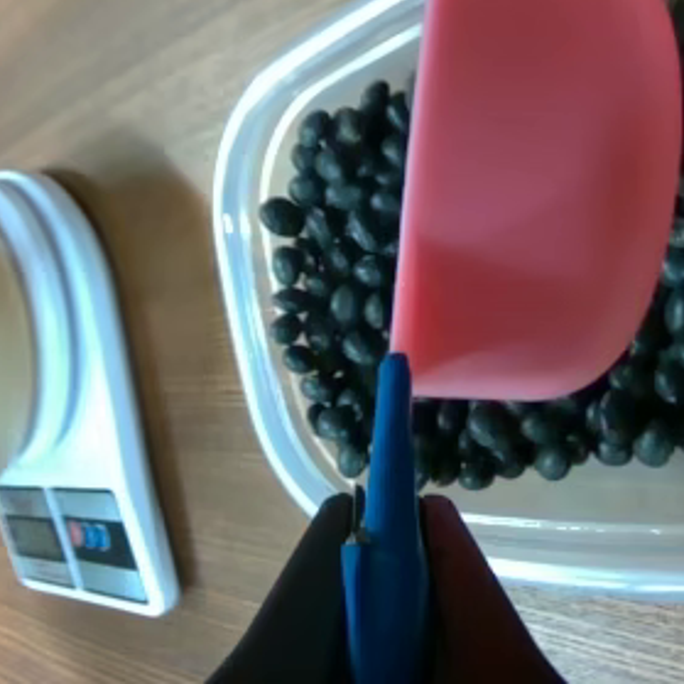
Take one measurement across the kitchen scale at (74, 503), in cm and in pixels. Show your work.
Physical size ≈ 21.6 cm
Edge pixels: (5, 173), (98, 604)
Size in the image = √((98 - 5)² + (604 - 173)²) = 441 px
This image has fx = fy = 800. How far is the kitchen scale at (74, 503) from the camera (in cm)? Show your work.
Distance = focal length · physical size / size in the image = 800 · 21.6 / 441 = 39.2 cm
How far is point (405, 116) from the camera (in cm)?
17.2
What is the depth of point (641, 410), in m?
0.17
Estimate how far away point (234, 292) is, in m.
0.20
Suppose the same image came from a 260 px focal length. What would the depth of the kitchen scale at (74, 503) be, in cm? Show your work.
Distance = focal length · physical size / size in the image = 260 · 21.6 / 441 = 12.7 cm
